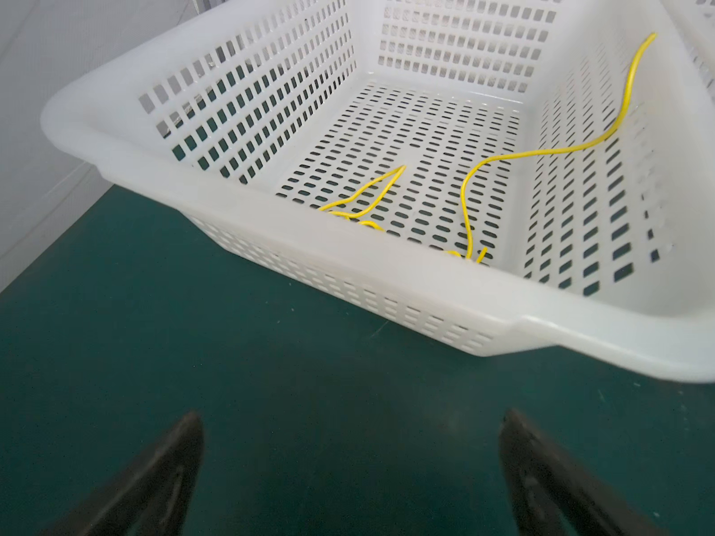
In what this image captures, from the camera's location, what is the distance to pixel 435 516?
5.25 inches

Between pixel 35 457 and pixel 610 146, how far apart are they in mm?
318

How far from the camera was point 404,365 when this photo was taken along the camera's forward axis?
16.9cm

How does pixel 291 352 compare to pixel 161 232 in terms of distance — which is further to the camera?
pixel 161 232

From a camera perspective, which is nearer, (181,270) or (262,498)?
(262,498)

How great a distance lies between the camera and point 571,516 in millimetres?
69

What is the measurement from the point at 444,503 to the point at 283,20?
1.004 ft

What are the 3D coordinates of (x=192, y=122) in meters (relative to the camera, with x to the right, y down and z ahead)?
(-0.099, -0.082, 0.175)

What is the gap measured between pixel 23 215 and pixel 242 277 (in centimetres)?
18.7

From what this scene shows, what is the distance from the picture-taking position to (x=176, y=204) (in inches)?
3.73

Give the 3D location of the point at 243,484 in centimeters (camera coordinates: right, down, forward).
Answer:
(-5.2, 9.2, 13.8)

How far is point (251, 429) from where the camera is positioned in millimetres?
150

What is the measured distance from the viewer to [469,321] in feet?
0.253

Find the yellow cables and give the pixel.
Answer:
[464, 204]

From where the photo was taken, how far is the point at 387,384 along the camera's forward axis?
16.3 cm

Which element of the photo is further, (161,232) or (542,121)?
(542,121)

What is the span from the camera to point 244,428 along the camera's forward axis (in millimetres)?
151

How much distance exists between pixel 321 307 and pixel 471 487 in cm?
11.2
